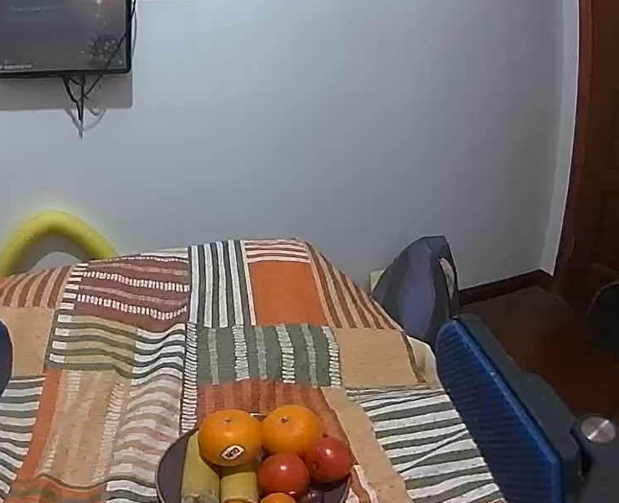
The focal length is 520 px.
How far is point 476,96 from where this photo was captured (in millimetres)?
1886

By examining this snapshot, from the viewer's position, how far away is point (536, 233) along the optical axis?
230.9 cm

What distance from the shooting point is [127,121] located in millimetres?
1392

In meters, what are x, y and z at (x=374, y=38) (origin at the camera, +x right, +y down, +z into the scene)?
(0.237, -0.705, 1.626)

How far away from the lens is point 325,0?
1510mm

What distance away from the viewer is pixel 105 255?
1463 mm

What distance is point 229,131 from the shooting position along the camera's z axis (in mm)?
1531

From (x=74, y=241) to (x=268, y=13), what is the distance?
3.002ft

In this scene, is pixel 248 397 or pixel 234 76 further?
pixel 234 76

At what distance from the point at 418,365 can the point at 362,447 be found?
0.863 feet

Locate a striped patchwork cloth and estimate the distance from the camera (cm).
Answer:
[133, 436], 52.8 cm

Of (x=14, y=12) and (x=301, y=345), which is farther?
(x=14, y=12)

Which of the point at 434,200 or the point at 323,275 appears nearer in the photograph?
the point at 323,275

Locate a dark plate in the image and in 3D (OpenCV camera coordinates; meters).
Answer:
(170, 500), at (-0.125, 0.250, 0.453)

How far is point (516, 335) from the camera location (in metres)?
2.028

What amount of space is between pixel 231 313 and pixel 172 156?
0.841 m

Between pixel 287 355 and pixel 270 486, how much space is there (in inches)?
10.53

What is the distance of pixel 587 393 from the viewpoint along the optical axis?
1.669 m

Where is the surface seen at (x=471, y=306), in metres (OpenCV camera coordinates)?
(0.726, 0.257, 2.219)
